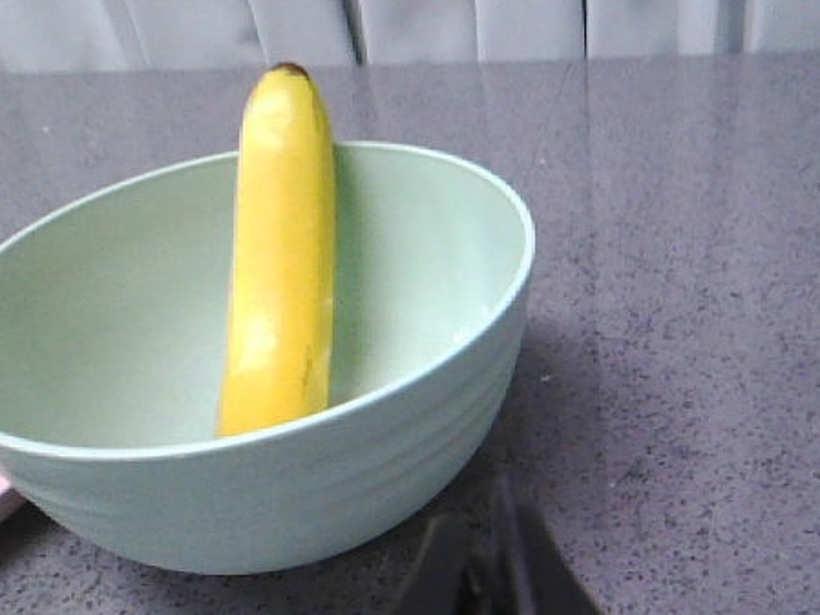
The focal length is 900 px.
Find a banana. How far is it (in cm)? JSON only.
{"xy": [276, 382], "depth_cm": 32.6}
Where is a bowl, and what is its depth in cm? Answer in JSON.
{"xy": [77, 345], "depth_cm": 35.4}
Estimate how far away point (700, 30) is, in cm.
72.0
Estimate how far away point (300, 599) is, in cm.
30.7
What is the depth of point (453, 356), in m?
0.246
